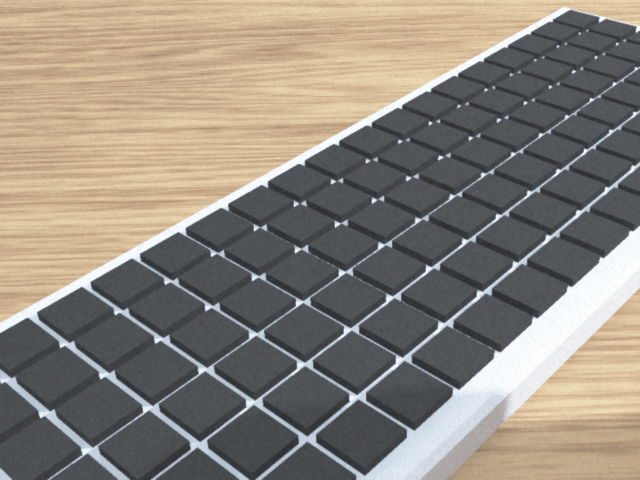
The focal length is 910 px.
Distance from camera to the keyboard seen at (354, 288): does it exceed 400 mm? Reply YES or NO.
NO
Say how far the spot at pixel (372, 96) is from the keyboard seen at (354, 288).
roughly 162 mm
Who's farther from the camera here, the spot at pixel (372, 96) or the spot at pixel (552, 337)?
the spot at pixel (372, 96)
